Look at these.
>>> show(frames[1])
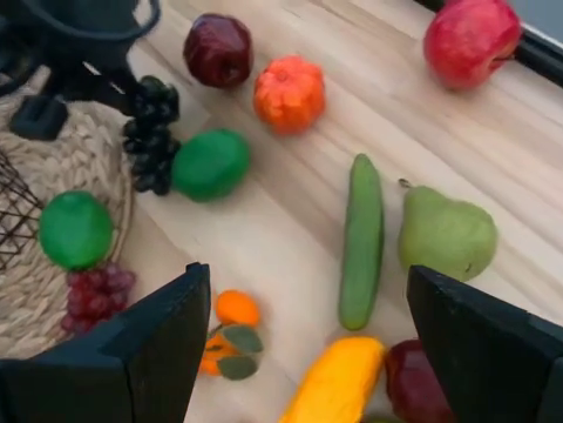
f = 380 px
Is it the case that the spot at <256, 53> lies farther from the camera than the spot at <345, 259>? yes
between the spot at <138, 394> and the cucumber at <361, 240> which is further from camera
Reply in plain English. Farther: the cucumber at <361, 240>
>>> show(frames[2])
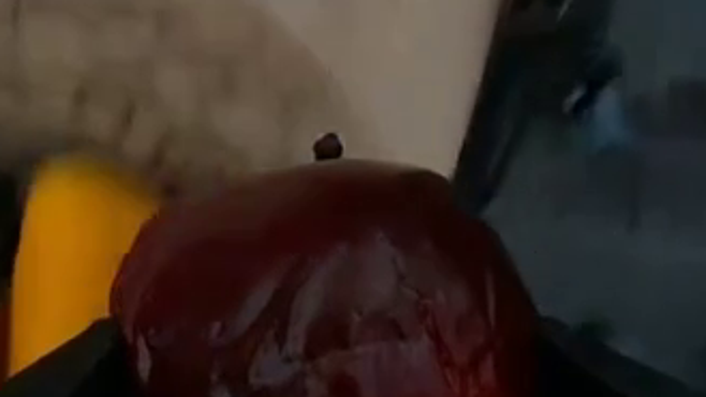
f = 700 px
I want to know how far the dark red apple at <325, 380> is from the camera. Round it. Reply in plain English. Somewhere near 8 cm.
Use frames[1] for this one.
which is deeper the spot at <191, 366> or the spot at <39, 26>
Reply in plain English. The spot at <39, 26> lies farther out.
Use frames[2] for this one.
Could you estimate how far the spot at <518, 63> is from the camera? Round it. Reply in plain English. Looks like 37 cm.
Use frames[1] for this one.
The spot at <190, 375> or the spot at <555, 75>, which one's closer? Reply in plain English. The spot at <190, 375> is closest.
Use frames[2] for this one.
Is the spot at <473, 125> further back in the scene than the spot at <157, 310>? yes
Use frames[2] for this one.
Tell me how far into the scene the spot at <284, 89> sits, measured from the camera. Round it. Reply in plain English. It's about 33 cm away.
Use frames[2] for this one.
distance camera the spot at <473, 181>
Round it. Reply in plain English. It's about 39 cm away.
